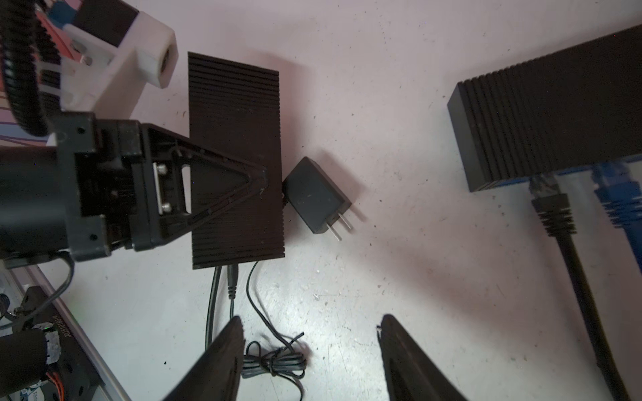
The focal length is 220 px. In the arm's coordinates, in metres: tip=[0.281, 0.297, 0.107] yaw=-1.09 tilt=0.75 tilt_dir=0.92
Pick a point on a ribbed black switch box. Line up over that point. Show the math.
Ribbed black switch box: pixel (549, 114)
Going straight down, the gripper lands at: (349, 288)
Gap right in the image ≈ 0.125 m
Gap up in the image ≈ 0.099 m
Image right, in the arm's axes = (cos(yaw), sin(yaw)) = (cos(-1.09), sin(-1.09)) = (0.462, -0.887)
Image up, in the arm's axes = (-sin(yaw), cos(yaw)) = (0.887, 0.462)
Move = gap right × image right + gap up × image up = 0.125 × (0.462, -0.887) + 0.099 × (0.887, 0.462) = (0.146, -0.065) m
New position = tip + move = (0.281, 0.297) + (0.146, -0.065) = (0.427, 0.232) m
Distance to move = √(0.146² + (-0.065)²) = 0.160 m
Lined up to begin with (within 0.02 m)? 0.160 ≥ 0.02, so no
